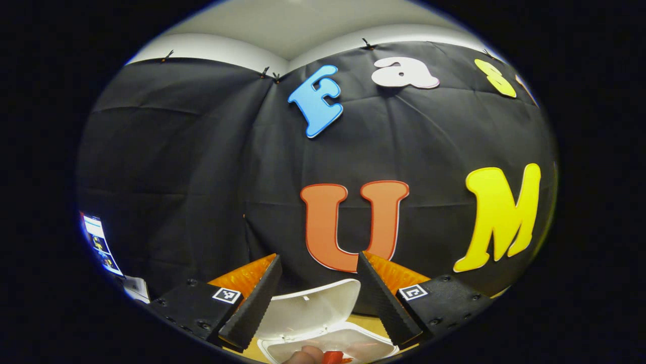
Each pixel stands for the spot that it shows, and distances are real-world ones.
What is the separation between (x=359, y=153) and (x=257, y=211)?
1.364 ft

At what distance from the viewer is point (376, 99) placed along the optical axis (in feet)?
1.361

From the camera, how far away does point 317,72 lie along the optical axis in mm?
540

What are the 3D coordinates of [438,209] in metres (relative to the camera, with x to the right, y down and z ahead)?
(0.262, 0.060, 0.290)

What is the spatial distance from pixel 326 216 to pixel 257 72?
913 mm

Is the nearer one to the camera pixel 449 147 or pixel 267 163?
pixel 449 147

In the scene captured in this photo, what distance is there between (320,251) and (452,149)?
18.25 inches

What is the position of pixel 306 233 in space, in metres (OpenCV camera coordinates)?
(-0.046, 0.162, 0.455)

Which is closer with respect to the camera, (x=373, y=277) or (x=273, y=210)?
(x=373, y=277)

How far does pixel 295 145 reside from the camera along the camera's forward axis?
548 millimetres

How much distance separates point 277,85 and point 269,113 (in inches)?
9.78

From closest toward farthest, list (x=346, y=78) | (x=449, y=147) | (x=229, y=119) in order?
(x=449, y=147) < (x=346, y=78) < (x=229, y=119)

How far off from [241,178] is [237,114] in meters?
0.331

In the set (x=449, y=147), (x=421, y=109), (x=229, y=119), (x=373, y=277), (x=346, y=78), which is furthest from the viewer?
(x=229, y=119)

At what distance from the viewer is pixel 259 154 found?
0.594 meters

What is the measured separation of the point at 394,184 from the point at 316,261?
0.323 m

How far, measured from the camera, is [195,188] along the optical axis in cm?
45.4

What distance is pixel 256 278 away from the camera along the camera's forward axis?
9.0cm

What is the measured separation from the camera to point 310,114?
0.533 m

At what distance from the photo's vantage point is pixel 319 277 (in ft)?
1.355

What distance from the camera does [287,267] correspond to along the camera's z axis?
47.2cm

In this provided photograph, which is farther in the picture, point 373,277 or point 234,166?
point 234,166

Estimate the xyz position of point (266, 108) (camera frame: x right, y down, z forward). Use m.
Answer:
(-0.261, -0.406, 0.649)
